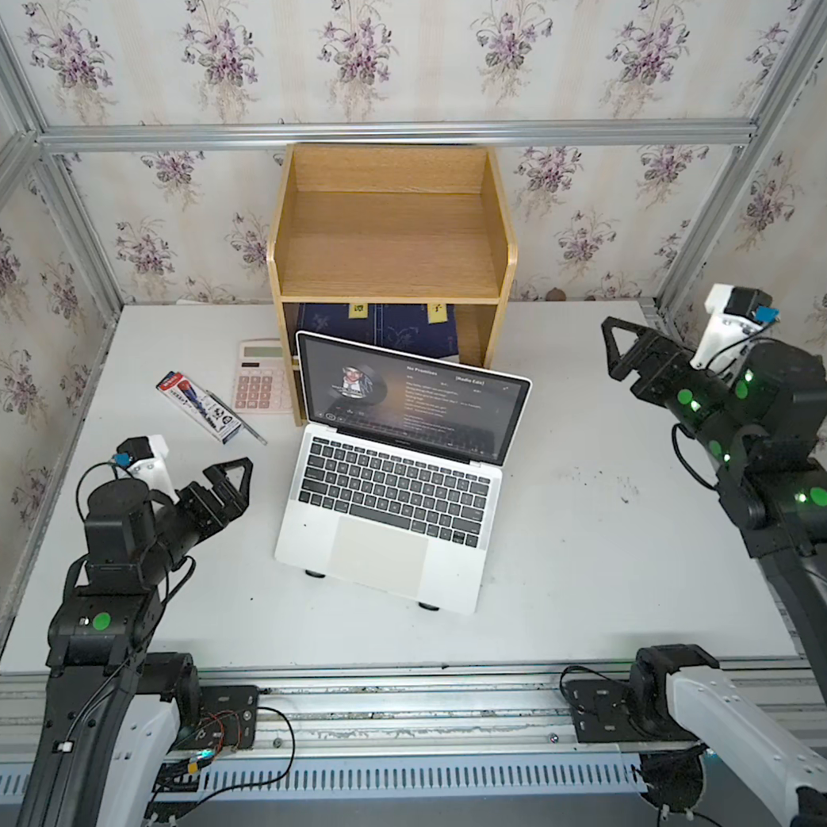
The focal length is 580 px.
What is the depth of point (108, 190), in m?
1.07
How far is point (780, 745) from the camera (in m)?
0.51
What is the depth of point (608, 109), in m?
0.97
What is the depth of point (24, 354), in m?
0.96
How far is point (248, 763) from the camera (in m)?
0.71
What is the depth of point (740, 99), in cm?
95.1
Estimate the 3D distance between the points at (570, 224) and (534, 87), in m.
0.30
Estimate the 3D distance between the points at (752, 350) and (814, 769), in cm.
35.2
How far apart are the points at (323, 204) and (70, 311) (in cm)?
55.0
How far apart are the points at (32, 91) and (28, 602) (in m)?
0.78
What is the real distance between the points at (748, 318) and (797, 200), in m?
0.53
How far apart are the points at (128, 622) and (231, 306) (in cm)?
81.2
